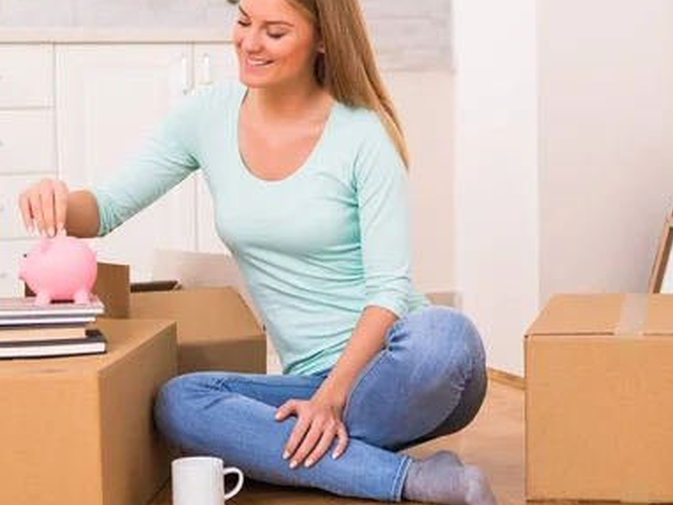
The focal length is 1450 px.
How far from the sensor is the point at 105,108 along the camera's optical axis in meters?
3.78

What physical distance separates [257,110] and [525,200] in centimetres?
108

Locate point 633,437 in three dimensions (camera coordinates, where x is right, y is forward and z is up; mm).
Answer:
(434, 2161, -270)

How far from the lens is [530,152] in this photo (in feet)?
10.6

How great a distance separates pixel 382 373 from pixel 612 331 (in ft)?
1.13

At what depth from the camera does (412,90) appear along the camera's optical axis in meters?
3.66

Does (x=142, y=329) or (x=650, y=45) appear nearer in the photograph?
(x=142, y=329)

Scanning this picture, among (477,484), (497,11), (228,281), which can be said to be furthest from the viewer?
(497,11)

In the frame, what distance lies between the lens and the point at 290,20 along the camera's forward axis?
2.24m

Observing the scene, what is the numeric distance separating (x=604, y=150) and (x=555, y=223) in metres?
0.21

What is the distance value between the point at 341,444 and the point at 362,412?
6cm

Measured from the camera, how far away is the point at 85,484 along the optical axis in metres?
1.91

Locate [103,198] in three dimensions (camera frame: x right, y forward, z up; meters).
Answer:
(-0.38, 2.33, 0.09)

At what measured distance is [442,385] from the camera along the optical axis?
7.13ft

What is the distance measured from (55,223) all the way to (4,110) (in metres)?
1.63

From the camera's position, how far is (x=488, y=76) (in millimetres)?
3451

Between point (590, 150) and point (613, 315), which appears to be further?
point (590, 150)

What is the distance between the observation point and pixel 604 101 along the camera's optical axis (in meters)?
3.27

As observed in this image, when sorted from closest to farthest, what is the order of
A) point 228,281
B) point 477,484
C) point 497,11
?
1. point 477,484
2. point 228,281
3. point 497,11

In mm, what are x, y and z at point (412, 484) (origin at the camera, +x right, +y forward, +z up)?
(111, 2147, -341)

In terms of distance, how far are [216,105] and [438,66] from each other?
1377 millimetres

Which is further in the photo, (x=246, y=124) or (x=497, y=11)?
(x=497, y=11)

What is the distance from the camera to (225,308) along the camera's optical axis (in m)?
2.61
